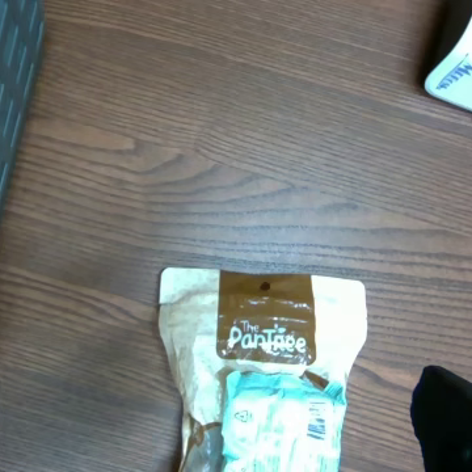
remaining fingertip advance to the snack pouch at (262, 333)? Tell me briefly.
16.5 centimeters or so.
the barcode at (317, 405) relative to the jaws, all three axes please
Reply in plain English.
To get to the barcode at (317, 405): 7.9 centimeters to the right, 14.4 centimeters down and 12.6 centimeters forward.
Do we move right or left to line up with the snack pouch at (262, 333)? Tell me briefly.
Right, as far as I can tell.
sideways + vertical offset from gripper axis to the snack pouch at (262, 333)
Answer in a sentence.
The sideways and vertical offset from the gripper's axis to the snack pouch at (262, 333) is 4.7 centimeters to the right and 11.8 centimeters down.
